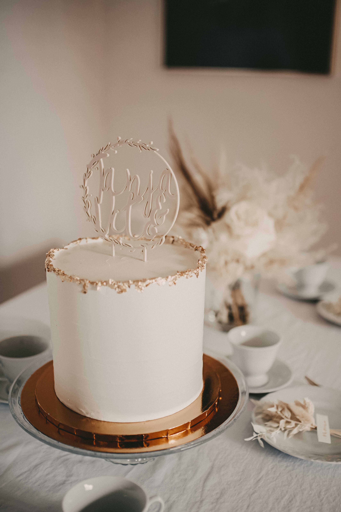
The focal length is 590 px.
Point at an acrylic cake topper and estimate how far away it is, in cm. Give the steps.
Pixel: (130, 199)
Edges: (106, 145), (152, 247)
Apparent size = sqrt((152 - 106)^2 + (247 - 145)^2) = 112 px
True size ≈ 14.2 cm
Distance from the camera = focal length * true size / apparent size = 590 * 14.2 / 112 = 74.8 cm
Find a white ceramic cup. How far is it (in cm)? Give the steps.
Pixel: (254, 352)
Edges: (248, 325), (260, 385)
Apparent size = sqrt((260 - 248)^2 + (385 - 325)^2) = 61 px
True size ≈ 9.4 cm
Distance from the camera = focal length * true size / apparent size = 590 * 9.4 / 61 = 90.9 cm
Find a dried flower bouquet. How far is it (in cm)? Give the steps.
Pixel: (248, 219)
Edges: (182, 195), (323, 253)
Apparent size = sqrt((323 - 182)^2 + (253 - 195)^2) = 152 px
True size ≈ 27.0 cm
Distance from the camera = focal length * true size / apparent size = 590 * 27.0 / 152 = 104.8 cm
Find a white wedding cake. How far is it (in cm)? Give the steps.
Pixel: (127, 297)
Edges: (125, 422), (131, 139)
Apparent size = sqrt((131 - 125)^2 + (422 - 139)^2) = 283 px
True size ≈ 33.4 cm
Distance from the camera = focal length * true size / apparent size = 590 * 33.4 / 283 = 69.6 cm
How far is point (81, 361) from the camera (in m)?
0.692
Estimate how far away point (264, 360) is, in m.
0.899
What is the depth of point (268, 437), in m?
0.777
